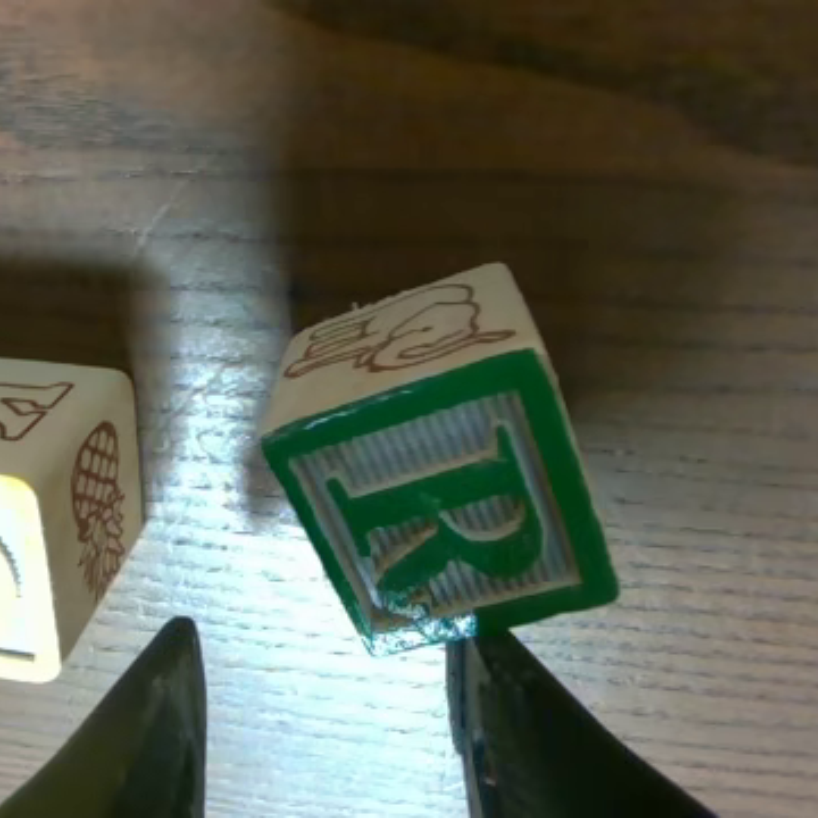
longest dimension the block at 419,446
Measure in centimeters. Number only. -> 3.9
